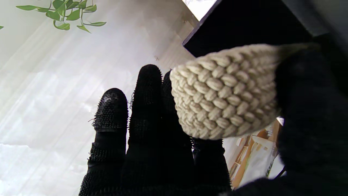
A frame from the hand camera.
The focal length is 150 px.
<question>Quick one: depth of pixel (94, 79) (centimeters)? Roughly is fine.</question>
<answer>around 41 centimetres</answer>
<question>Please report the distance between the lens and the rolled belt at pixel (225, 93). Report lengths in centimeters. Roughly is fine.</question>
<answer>around 7 centimetres</answer>
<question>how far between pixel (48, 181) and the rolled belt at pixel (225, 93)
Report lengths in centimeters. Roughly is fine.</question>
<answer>around 54 centimetres</answer>
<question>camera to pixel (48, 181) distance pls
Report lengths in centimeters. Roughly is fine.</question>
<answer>around 40 centimetres</answer>
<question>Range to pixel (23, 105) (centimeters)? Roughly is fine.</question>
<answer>around 35 centimetres</answer>
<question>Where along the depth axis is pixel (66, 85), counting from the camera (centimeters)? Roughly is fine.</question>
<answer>around 39 centimetres</answer>
